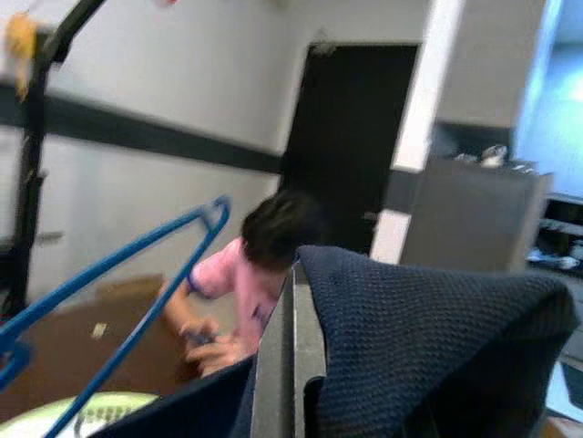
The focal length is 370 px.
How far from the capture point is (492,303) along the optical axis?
0.218ft

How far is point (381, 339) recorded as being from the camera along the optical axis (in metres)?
0.065

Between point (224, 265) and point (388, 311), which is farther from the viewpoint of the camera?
point (224, 265)

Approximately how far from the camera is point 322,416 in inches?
2.33

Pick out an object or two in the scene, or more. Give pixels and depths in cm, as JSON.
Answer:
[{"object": "dark navy knit garment", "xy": [419, 338], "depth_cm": 6.4}]

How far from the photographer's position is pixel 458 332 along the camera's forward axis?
0.209ft

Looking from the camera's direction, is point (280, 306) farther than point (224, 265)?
No

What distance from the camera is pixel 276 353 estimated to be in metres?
0.069

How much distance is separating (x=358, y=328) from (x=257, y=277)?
87.3 cm

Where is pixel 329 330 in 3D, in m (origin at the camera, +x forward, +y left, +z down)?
(0.070, -0.007, 0.022)

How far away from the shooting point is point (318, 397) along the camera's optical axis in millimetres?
61

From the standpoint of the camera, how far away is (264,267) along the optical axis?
890 millimetres

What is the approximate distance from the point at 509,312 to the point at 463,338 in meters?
0.011

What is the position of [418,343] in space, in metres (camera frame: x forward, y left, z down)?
(0.063, -0.022, 0.022)

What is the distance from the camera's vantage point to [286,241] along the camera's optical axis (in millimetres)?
843

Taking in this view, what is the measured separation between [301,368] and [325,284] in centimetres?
2.1

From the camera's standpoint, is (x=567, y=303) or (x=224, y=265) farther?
(x=224, y=265)

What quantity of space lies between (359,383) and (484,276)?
33 mm
